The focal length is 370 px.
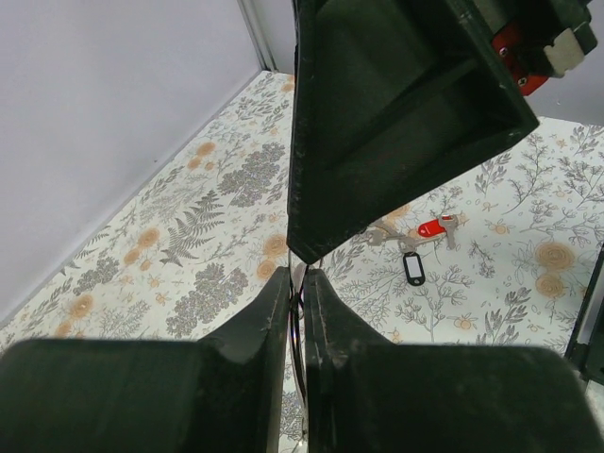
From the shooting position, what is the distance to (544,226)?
452 mm

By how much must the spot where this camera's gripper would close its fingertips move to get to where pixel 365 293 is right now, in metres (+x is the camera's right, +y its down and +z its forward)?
(0.081, 0.060, 0.313)

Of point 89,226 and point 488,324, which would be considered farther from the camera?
point 89,226

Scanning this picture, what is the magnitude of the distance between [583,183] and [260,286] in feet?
1.471

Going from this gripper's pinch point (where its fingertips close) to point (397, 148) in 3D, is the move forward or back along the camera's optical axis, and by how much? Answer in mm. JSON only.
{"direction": "back", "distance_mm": 40}

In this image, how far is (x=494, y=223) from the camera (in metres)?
0.472

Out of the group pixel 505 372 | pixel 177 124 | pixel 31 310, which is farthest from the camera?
pixel 177 124

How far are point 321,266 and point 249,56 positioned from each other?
59.1cm

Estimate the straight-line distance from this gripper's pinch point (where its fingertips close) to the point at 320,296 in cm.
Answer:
4.2

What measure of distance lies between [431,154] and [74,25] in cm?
66.1

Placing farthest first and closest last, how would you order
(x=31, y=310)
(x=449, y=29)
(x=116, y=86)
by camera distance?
(x=116, y=86) → (x=31, y=310) → (x=449, y=29)

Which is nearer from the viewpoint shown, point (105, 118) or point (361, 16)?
point (361, 16)

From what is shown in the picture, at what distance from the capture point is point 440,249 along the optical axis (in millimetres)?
471

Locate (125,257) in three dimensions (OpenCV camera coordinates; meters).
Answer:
(-0.301, 0.043, 0.612)

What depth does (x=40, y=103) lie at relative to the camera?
556mm

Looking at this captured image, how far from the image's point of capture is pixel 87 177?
0.653 metres

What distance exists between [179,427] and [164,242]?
0.620 m

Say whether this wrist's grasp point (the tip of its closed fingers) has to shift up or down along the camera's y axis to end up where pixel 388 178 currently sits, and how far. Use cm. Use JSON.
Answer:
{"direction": "up", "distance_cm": 3.5}

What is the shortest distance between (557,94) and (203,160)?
23.89 inches

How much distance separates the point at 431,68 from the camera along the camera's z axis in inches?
3.88

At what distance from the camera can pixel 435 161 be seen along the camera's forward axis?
10.9 cm

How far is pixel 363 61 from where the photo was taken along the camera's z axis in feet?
0.322

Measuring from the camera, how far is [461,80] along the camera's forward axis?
0.100m

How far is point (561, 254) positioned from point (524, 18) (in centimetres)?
42.6

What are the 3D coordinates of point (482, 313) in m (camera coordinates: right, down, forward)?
(0.201, 0.093, 0.411)

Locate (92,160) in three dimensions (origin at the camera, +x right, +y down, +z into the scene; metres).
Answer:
(-0.378, -0.126, 0.650)
